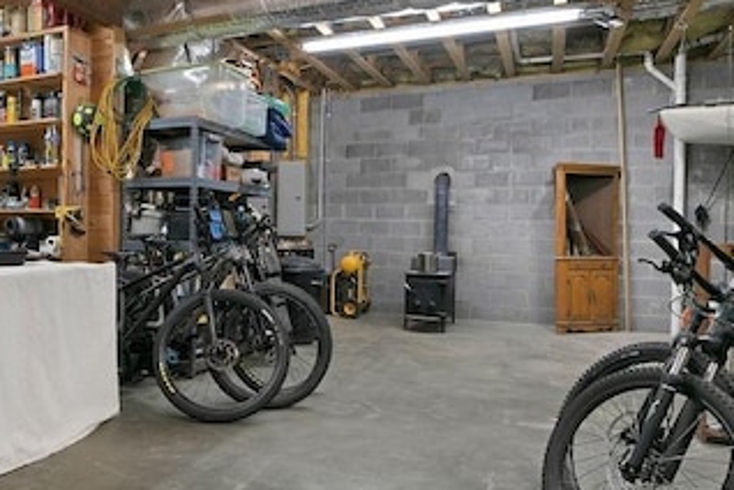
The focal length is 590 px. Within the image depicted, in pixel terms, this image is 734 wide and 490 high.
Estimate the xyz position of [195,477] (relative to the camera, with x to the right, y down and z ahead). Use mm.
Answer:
(-733, 964, 2383)

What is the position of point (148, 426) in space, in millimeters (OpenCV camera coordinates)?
(-1150, 939, 2924)

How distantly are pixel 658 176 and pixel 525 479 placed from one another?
5.18 metres

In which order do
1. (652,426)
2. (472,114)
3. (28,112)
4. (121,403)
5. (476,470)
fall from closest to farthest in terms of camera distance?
(652,426)
(476,470)
(121,403)
(28,112)
(472,114)

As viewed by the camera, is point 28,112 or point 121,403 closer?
point 121,403

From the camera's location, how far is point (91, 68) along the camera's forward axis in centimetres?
414

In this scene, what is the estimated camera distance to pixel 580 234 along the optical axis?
7.04 m

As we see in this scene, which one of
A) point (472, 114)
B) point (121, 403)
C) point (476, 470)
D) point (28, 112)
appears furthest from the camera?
point (472, 114)

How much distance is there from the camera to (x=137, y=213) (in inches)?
164

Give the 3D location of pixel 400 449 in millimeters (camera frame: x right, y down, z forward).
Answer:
(125, 964, 2879)

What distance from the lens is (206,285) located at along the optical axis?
3.29m

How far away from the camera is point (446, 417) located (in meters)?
3.44

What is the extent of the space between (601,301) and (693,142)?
1.82m

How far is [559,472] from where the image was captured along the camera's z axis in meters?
2.05

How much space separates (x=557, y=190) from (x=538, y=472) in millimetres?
4441

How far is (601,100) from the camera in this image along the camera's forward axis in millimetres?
7011

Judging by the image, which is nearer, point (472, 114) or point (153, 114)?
point (153, 114)

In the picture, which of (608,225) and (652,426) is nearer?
(652,426)

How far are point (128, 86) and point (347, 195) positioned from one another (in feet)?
12.7

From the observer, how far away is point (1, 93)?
13.8 feet

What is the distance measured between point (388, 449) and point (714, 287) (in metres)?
1.57

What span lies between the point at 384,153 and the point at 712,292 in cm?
594

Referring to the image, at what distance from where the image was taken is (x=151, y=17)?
4.16m
